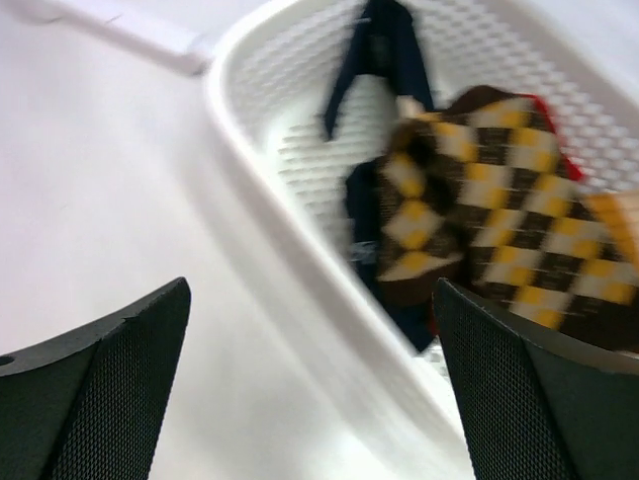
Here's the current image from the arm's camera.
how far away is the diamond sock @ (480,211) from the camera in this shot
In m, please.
Around 0.217 m.

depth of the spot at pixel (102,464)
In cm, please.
Around 8.8 cm.

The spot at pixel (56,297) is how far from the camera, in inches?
Around 11.2 in.

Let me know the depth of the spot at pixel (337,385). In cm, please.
Around 27.3 cm.

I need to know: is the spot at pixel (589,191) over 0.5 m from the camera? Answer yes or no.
No.

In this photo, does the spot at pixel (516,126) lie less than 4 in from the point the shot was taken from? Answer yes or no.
No.

